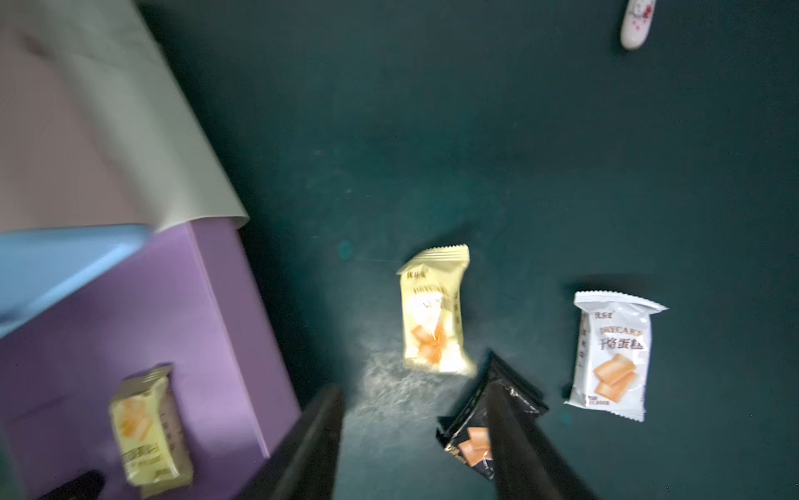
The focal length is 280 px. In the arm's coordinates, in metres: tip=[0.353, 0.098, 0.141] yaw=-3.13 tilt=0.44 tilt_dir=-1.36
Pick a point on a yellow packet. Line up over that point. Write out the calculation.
Yellow packet: pixel (431, 275)
Where the gripper would land: (421, 325)
Gap right in the picture: about 0.006 m
Gap up in the picture: about 0.030 m
Picture right, in the arm's axes = (cos(yaw), sin(yaw)) = (cos(-3.13), sin(-3.13)) = (-1.000, -0.012)
Picture up, in the arm's axes = (-sin(yaw), cos(yaw)) = (0.012, -1.000)
Move = gap right * picture right + gap up * picture up = 0.006 * (-1.000, -0.012) + 0.030 * (0.012, -1.000) = (-0.006, -0.030) m
New position = tip + move = (0.353, 0.098) + (-0.006, -0.030) = (0.347, 0.068) m
Length of the move = sqrt((-0.006)^2 + (-0.030)^2) = 0.031 m
Lined up to begin with (within 0.02 m)? 0.031 >= 0.02, so no
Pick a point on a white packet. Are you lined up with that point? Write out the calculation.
White packet: pixel (614, 348)
Where the gripper would land: (421, 325)
Gap right in the picture: about 0.139 m
Gap up in the picture: about -0.020 m
Picture right, in the arm's axes = (cos(yaw), sin(yaw)) = (cos(-3.13), sin(-3.13)) = (-1.000, -0.012)
Picture up, in the arm's axes = (-sin(yaw), cos(yaw)) = (0.012, -1.000)
Move = gap right * picture right + gap up * picture up = 0.139 * (-1.000, -0.012) + (-0.020) * (0.012, -1.000) = (-0.139, 0.018) m
New position = tip + move = (0.353, 0.098) + (-0.139, 0.018) = (0.214, 0.116) m
Length of the move = sqrt((-0.139)^2 + 0.018^2) = 0.140 m
Lined up (within 0.02 m)? 0.140 >= 0.02, so no
